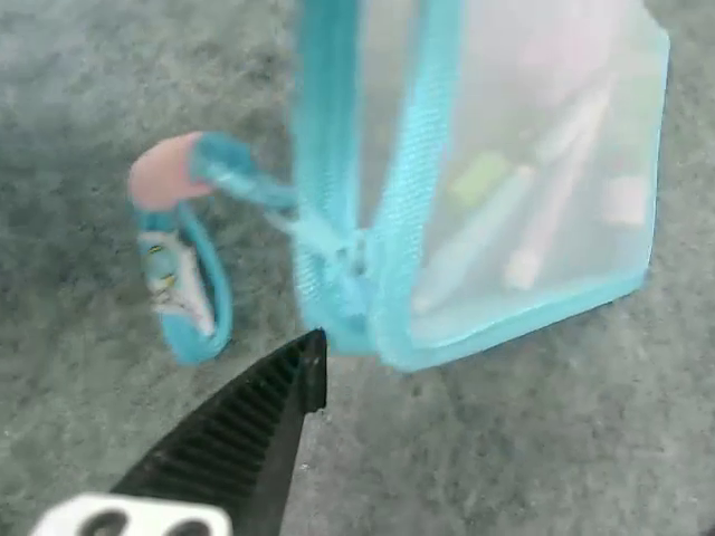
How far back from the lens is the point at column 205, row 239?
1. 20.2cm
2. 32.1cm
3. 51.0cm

1. 20.2cm

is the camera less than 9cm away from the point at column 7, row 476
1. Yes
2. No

2. No

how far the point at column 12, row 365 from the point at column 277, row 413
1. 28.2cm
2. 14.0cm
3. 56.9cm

2. 14.0cm

